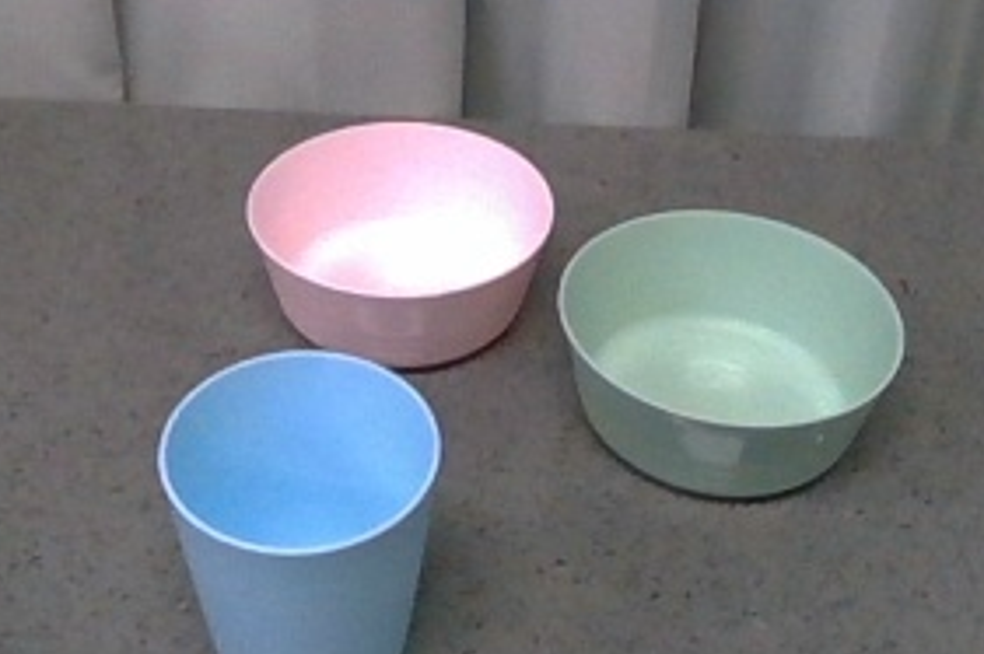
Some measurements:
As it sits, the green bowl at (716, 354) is four centimetres tall.
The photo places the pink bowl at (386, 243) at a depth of sixty centimetres.
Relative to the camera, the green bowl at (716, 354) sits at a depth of fifty-three centimetres.
